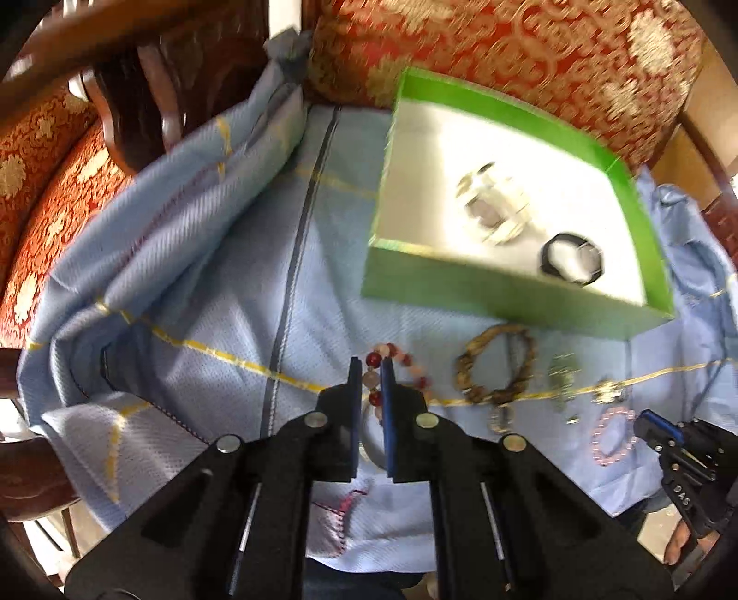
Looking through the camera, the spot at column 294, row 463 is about 6 cm away.
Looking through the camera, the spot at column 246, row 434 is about 14 cm away.
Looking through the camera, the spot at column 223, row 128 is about 12 cm away.
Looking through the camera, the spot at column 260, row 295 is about 18 cm away.
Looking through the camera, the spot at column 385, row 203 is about 22 cm away.
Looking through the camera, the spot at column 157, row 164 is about 10 cm away.
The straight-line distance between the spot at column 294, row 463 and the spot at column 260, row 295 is 14 cm.
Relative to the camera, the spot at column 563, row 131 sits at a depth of 21 cm.
